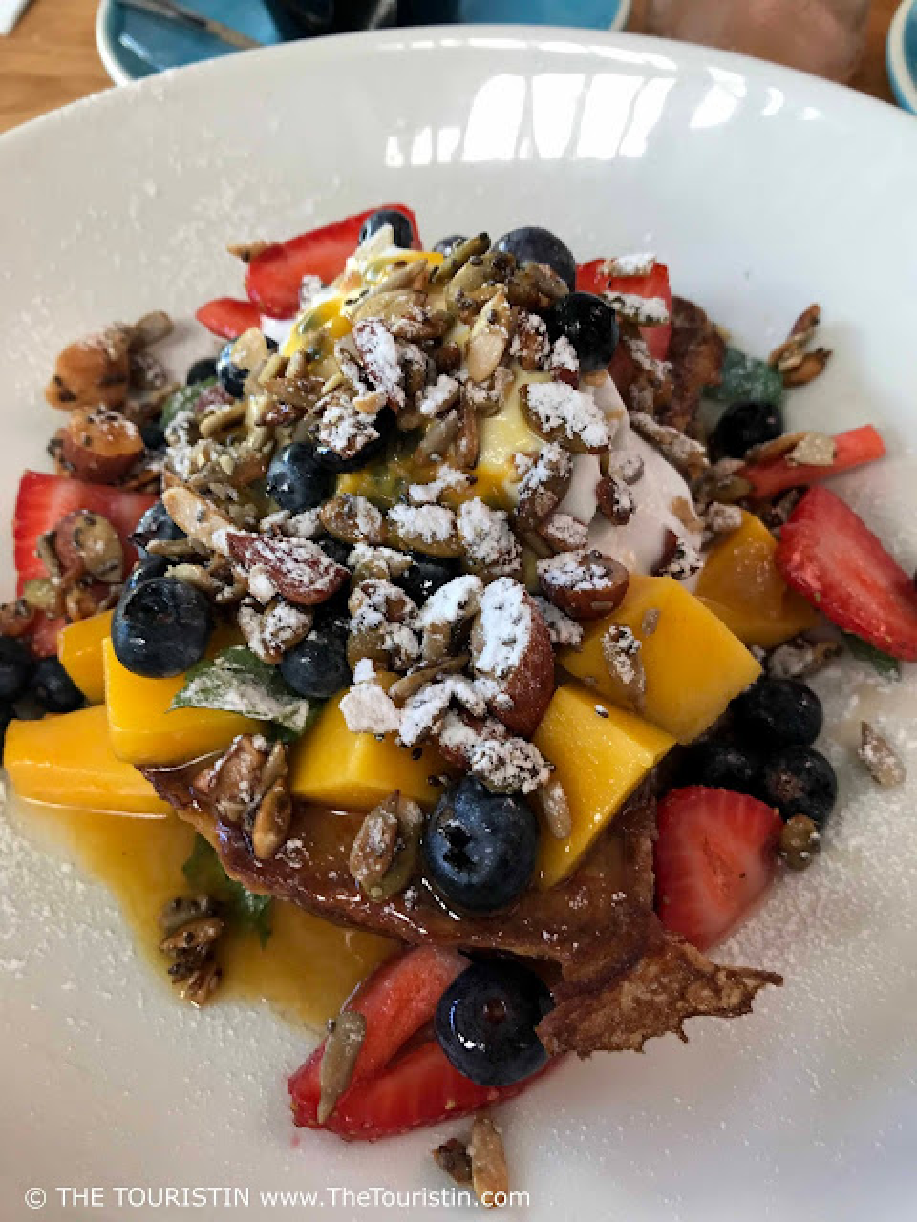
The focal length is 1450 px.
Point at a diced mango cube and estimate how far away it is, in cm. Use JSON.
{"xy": [591, 768], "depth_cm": 17.4}
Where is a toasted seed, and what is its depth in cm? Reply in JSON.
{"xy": [339, 1060], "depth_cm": 18.7}
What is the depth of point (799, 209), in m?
0.237
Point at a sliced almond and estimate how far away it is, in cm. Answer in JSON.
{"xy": [285, 568], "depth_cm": 17.9}
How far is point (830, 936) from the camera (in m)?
0.190
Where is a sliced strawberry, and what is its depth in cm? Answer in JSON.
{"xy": [407, 1098], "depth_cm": 18.6}
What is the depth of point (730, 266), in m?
0.242
